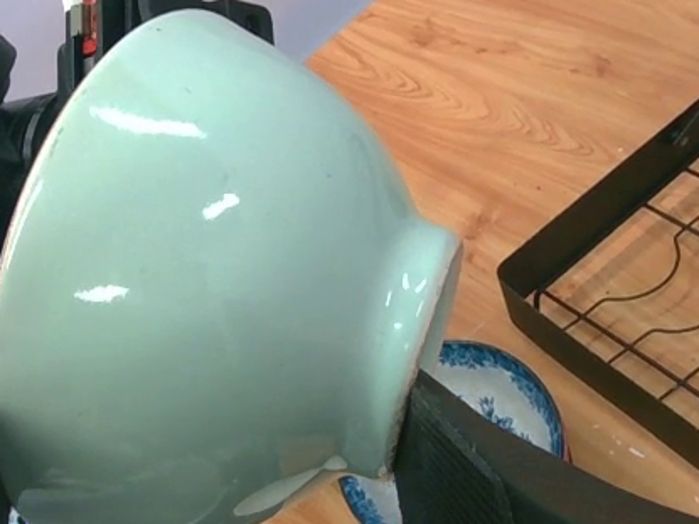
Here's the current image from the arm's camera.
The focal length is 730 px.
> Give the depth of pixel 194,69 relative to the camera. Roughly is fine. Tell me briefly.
Depth: 12 cm.
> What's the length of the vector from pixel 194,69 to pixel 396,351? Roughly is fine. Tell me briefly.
Just about 6 cm.
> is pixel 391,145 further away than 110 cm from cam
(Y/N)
N
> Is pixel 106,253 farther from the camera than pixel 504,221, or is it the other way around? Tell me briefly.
That's pixel 504,221.
